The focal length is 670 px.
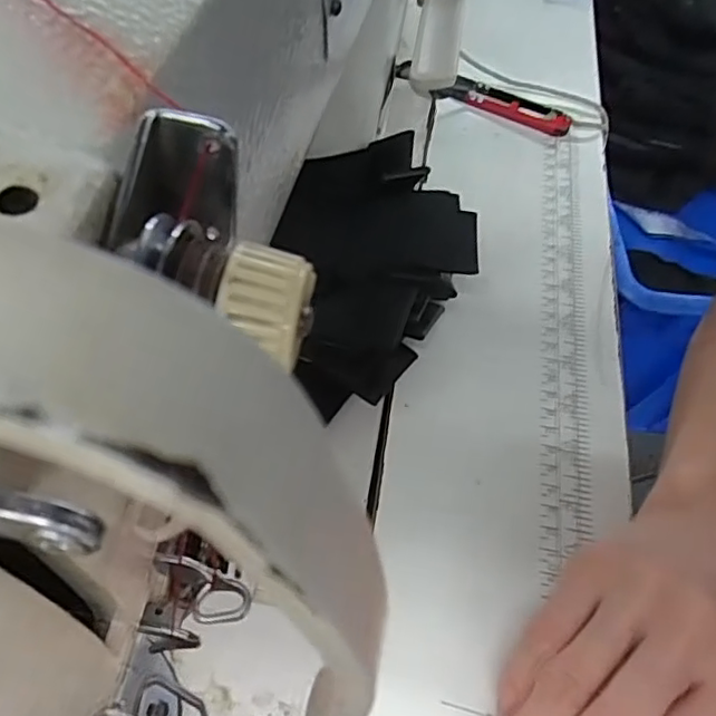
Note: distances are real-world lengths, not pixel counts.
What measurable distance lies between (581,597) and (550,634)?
16mm

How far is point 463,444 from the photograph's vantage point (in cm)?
30.5

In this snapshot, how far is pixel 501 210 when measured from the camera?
390 mm

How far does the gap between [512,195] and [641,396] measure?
0.785 feet

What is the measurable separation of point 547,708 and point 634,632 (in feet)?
0.122

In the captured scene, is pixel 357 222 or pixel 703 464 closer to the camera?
pixel 703 464

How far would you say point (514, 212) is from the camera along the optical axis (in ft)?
1.284

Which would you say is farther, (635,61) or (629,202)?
(629,202)

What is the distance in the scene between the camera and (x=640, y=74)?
0.669 m

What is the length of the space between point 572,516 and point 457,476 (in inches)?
2.04

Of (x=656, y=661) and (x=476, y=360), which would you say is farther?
(x=476, y=360)

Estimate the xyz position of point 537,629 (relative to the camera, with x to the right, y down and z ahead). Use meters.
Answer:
(0.062, 0.094, 0.231)

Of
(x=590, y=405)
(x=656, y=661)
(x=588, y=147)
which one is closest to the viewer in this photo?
(x=656, y=661)

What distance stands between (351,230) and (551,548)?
0.562 ft

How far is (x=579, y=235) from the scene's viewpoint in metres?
0.387

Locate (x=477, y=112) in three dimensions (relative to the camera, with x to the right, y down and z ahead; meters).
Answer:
(0.078, -0.160, 0.435)

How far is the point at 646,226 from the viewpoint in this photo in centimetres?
76.2

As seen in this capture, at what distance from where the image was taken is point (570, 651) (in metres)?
0.220

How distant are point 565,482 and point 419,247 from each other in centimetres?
12.8

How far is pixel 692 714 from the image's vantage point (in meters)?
0.203

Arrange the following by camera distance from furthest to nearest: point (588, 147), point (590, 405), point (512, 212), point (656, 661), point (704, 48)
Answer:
point (704, 48) → point (588, 147) → point (512, 212) → point (590, 405) → point (656, 661)

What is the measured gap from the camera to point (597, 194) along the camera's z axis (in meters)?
0.414

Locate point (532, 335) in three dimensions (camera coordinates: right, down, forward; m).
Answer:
(0.089, -0.012, 0.342)
